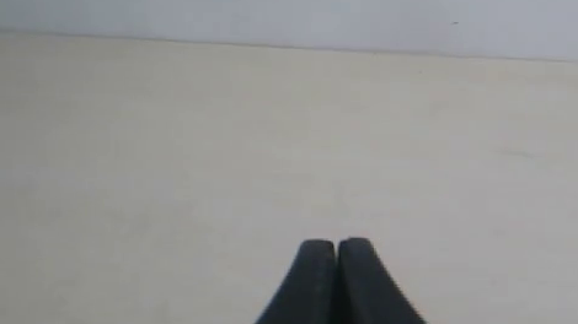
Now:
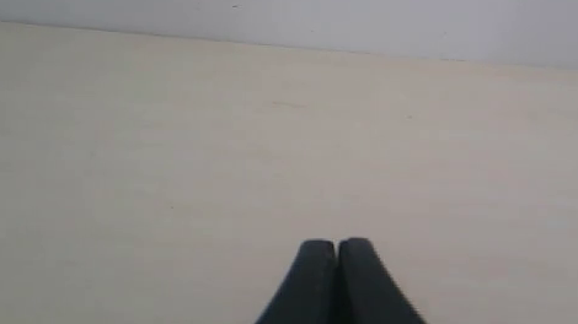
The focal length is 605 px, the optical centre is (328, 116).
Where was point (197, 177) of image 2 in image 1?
[440, 259]
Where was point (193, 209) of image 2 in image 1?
[440, 302]
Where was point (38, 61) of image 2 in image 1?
[283, 99]
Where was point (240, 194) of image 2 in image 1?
[483, 284]
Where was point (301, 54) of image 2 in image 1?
[534, 71]
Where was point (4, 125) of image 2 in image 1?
[267, 187]
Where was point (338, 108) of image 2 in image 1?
out of view
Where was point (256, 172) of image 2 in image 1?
[497, 254]
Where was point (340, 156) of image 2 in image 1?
out of view
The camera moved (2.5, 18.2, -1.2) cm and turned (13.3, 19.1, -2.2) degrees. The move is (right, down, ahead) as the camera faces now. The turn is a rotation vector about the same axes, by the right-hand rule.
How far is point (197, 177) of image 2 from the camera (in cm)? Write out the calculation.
Match in image 1: (440, 259)
Lens distortion: small
With the camera's turn undone = (440, 259) rotated by (-13.3, -19.1, 2.2) degrees = (227, 420)
Shift in y = 420 - 177 = 243 px
Pixels from centre = 420 - 116 = 304 px
Depth = (focal length * move down - pixels from centre * move ahead) / shift = (605 * 18.2 - 304 * (-1.2)) / 243 = (11011 - (-364.8)) / 243 = 11375.8 / 243 = 46.8 cm
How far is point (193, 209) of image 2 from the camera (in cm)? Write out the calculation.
Match in image 1: (440, 302)
Lens distortion: small
With the camera's turn undone = (440, 302) rotated by (-13.3, -19.1, 2.2) degrees = (226, 471)
Shift in y = 471 - 209 = 262 px
Pixels from centre = 471 - 116 = 355 px
Depth = (focal length * move down - pixels from centre * move ahead) / shift = (605 * 18.2 - 355 * (-1.2)) / 262 = (11011 - (-426)) / 262 = 11437 / 262 = 43.7 cm
